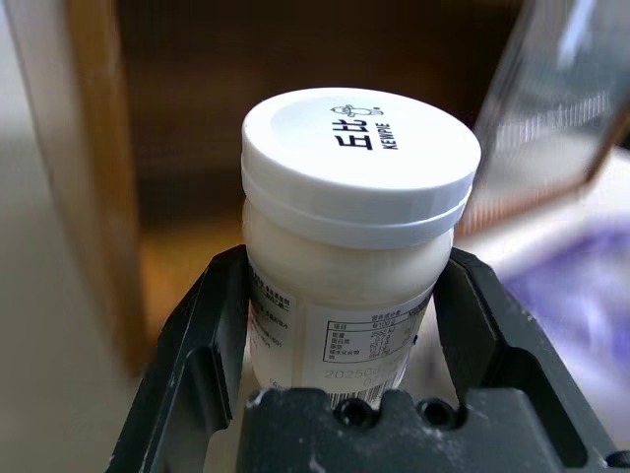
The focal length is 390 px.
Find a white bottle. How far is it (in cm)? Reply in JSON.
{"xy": [357, 176], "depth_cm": 6.5}
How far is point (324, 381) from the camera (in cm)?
9.6
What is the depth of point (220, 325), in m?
0.07
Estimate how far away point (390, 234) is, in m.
0.07
